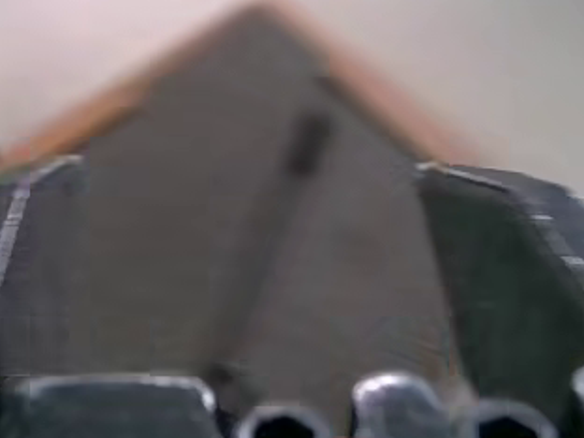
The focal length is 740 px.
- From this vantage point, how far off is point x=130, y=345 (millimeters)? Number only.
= 203
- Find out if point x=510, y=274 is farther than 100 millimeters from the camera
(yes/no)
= No
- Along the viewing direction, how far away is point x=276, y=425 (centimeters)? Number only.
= 6.2
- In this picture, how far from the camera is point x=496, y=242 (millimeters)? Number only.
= 87
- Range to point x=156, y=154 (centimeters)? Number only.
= 23.3
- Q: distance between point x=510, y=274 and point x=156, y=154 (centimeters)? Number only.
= 16.6
